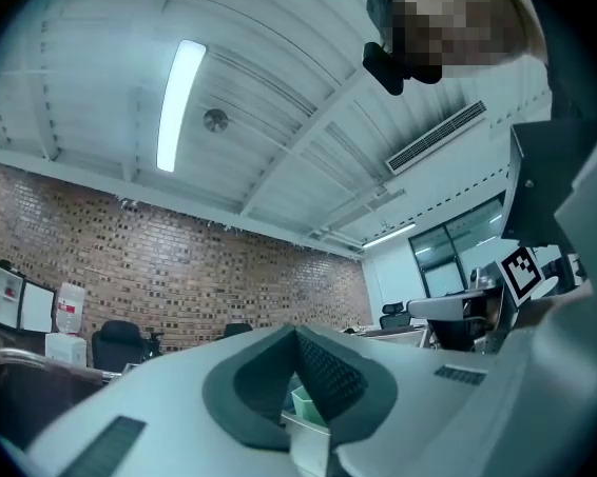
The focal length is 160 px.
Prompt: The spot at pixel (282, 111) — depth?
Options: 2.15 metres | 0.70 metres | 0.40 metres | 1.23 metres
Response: 2.15 metres

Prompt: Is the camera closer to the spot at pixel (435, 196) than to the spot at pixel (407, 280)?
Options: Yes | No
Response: Yes

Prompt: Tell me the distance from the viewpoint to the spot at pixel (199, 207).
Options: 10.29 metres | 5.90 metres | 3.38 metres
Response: 3.38 metres

